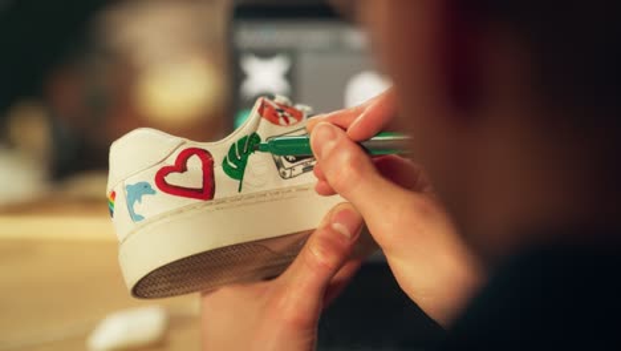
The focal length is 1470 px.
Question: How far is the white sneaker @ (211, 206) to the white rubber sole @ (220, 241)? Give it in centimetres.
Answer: about 2.2 centimetres

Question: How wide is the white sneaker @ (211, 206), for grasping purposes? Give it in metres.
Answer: about 0.091 metres

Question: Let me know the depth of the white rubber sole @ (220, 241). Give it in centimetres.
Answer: about 89.3 centimetres

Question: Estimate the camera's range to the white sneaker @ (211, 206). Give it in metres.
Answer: about 0.897 metres

